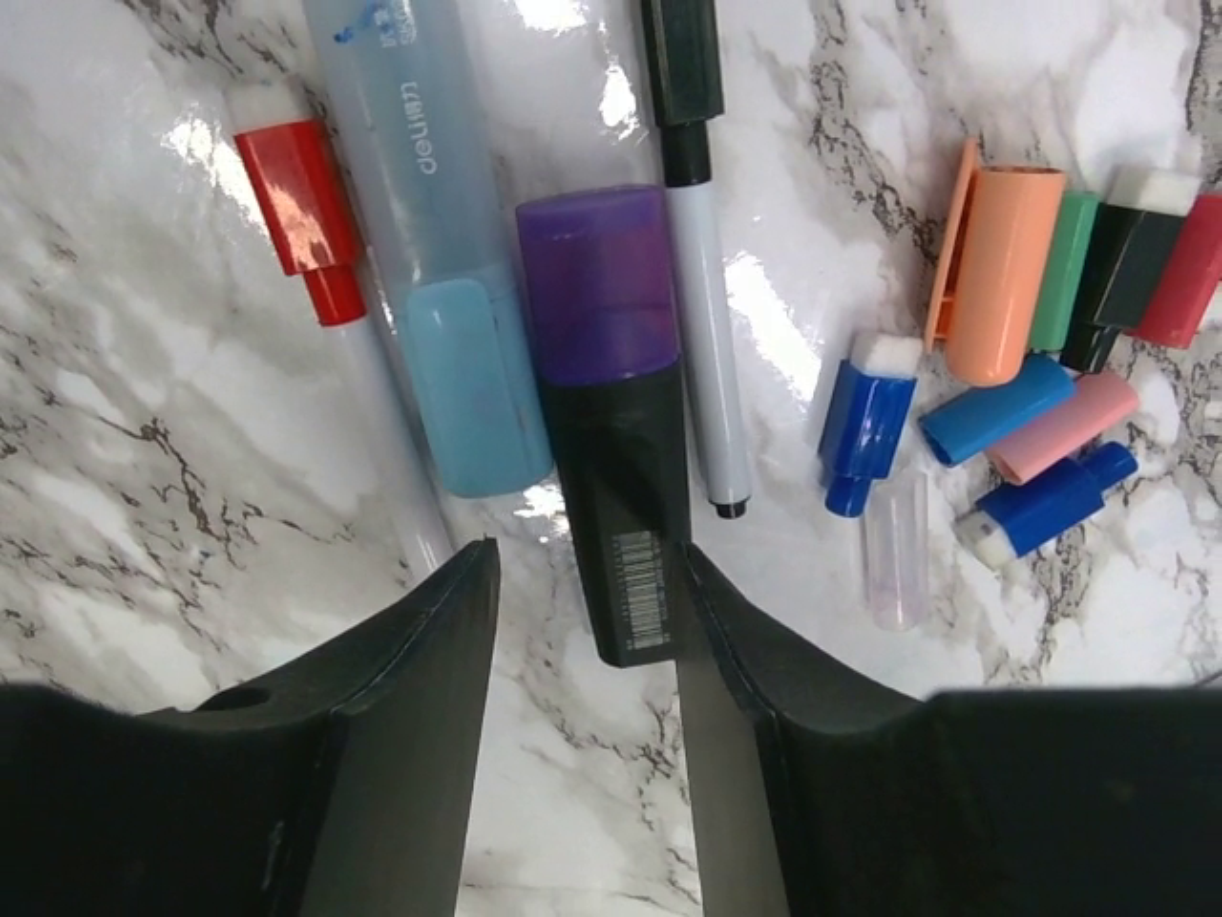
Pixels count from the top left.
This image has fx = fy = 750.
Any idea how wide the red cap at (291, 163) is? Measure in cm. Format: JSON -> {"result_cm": 1.4}
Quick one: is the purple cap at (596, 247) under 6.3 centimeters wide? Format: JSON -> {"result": true}
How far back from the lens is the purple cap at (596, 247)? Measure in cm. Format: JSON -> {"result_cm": 13.0}
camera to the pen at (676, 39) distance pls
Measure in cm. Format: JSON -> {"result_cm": 12.2}
